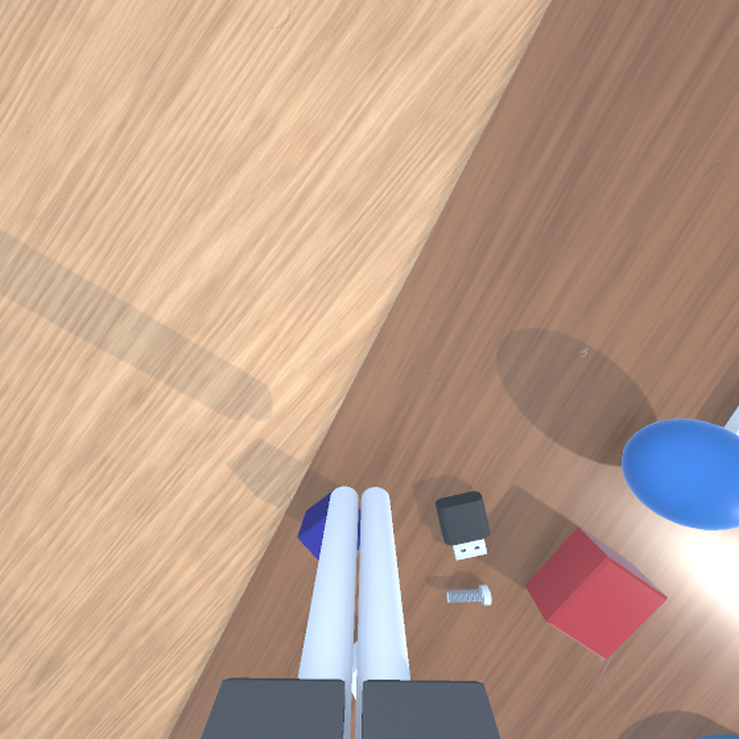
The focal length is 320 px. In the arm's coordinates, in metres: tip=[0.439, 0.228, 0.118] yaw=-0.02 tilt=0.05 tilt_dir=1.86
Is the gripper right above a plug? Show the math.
Plug: pixel (463, 523)
Where the gripper would land: (361, 470)
Offset right in the picture ≈ 0.044 m
Offset up in the picture ≈ -0.019 m
Picture right, in the arm's axes = (cos(yaw), sin(yaw)) = (cos(-0.02), sin(-0.02)) = (1.000, -0.020)
Picture up, in the arm's axes = (-sin(yaw), cos(yaw)) = (0.020, 1.000)
Move = offset right × picture right + offset up × picture up = 0.044 × (1.000, -0.020) + (-0.019) × (0.020, 1.000) = (0.044, -0.020) m
Target = tip + move = (0.439, 0.228) + (0.044, -0.020) = (0.483, 0.208) m
Length of the move = √(0.044² + (-0.020)²) = 0.048 m
Lined up (within 0.02 m)? 0.048 ≥ 0.02, so no
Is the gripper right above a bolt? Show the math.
Bolt: pixel (470, 595)
Where the gripper would land: (361, 470)
Offset right in the picture ≈ 0.052 m
Offset up in the picture ≈ -0.058 m
Picture right, in the arm's axes = (cos(yaw), sin(yaw)) = (cos(-0.02), sin(-0.02)) = (1.000, -0.020)
Picture up, in the arm's axes = (-sin(yaw), cos(yaw)) = (0.020, 1.000)
Move = offset right × picture right + offset up × picture up = 0.052 × (1.000, -0.020) + (-0.058) × (0.020, 1.000) = (0.051, -0.059) m
Target = tip + move = (0.439, 0.228) + (0.051, -0.059) = (0.490, 0.169) m
Length of the move = √(0.051² + (-0.059)²) = 0.078 m
Lined up (within 0.02 m)? 0.078 ≥ 0.02, so no
